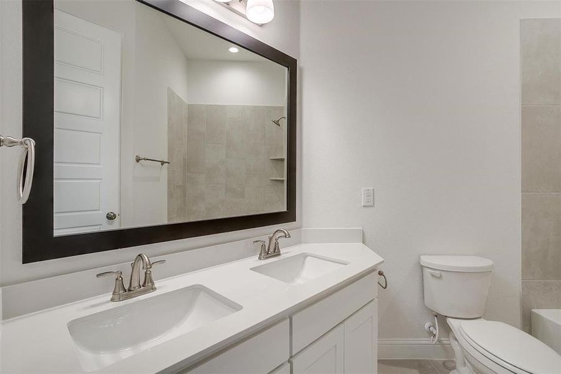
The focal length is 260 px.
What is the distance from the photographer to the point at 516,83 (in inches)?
66.7

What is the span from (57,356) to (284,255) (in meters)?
0.97

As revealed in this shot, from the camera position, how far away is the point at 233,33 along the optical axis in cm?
132

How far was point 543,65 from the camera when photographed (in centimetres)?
167

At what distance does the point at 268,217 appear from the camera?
1497mm

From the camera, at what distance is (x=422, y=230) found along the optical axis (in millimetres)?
1733

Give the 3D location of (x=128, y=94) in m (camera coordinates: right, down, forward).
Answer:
(-0.57, -0.35, 0.98)

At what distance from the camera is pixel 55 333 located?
26.3 inches

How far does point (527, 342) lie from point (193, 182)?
5.62ft

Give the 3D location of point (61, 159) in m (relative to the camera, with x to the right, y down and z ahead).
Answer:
(-0.69, -0.09, 0.82)

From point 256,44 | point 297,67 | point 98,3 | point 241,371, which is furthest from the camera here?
point 297,67

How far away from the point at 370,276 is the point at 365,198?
614 millimetres

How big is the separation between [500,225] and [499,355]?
2.94ft

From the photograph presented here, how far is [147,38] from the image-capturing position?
3.41ft

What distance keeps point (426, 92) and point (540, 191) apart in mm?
960

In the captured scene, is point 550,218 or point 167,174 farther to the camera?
point 550,218

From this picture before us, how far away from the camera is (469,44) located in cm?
171

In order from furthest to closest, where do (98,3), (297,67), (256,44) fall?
(297,67) → (256,44) → (98,3)

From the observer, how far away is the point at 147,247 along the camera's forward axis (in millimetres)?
1021

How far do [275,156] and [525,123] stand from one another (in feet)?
5.32

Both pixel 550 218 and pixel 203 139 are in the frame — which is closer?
pixel 203 139

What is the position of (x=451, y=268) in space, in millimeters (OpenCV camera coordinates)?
(996, 472, 1517)
